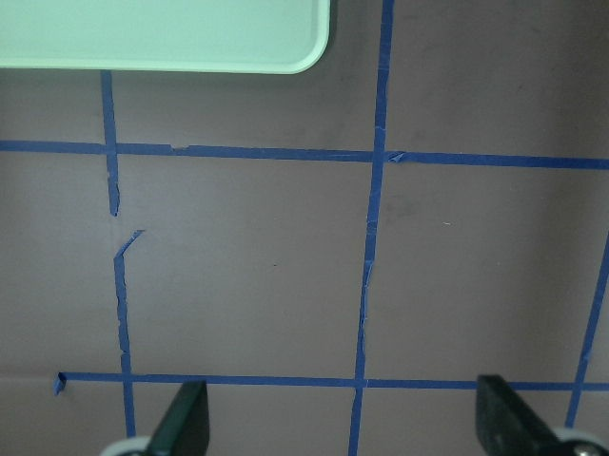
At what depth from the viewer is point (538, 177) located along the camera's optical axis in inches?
16.33

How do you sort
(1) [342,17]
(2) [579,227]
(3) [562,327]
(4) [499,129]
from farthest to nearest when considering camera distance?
1. (3) [562,327]
2. (2) [579,227]
3. (4) [499,129]
4. (1) [342,17]

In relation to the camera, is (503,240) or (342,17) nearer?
(342,17)

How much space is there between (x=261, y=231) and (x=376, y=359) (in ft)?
0.597

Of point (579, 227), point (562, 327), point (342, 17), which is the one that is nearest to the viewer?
point (342, 17)

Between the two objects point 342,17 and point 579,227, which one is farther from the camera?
point 579,227

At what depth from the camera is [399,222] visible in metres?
0.424

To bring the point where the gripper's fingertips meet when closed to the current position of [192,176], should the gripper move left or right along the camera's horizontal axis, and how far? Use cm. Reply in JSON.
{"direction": "left", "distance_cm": 11.7}

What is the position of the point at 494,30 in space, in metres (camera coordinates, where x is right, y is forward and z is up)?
(0.163, 0.380, 0.172)

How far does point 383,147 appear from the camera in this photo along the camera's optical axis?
1.329 feet

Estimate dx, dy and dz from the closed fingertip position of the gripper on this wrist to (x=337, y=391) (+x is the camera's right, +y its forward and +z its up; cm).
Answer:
(2.1, 31.0, -11.6)

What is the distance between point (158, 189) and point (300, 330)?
19.6 centimetres

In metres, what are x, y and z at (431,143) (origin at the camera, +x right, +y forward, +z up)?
(0.115, 0.405, 0.079)

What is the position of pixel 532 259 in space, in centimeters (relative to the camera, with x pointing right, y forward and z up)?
(22.4, 43.6, -3.0)

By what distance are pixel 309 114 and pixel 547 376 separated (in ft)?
1.225

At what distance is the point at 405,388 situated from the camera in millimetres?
472

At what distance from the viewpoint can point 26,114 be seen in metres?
0.391

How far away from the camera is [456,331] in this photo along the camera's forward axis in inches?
17.91

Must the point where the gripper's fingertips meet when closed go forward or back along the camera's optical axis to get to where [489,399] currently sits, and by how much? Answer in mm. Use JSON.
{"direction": "back", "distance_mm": 26}

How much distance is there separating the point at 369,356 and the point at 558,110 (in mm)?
297

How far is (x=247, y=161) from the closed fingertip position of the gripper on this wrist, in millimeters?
281

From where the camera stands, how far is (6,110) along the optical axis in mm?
390

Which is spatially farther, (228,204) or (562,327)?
(562,327)

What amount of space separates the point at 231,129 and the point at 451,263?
0.811ft

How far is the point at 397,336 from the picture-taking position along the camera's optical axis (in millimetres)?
455

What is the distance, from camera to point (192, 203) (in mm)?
415

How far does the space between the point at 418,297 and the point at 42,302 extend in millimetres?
375
